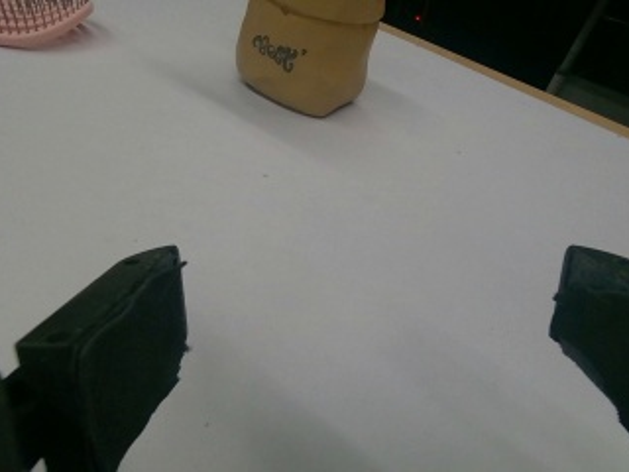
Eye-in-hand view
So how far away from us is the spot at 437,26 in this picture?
The spot at 437,26 sits about 1714 millimetres away.

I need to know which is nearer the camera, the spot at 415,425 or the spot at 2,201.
It's the spot at 415,425.

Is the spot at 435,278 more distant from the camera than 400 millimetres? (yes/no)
No.

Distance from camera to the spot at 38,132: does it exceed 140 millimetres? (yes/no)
Yes.

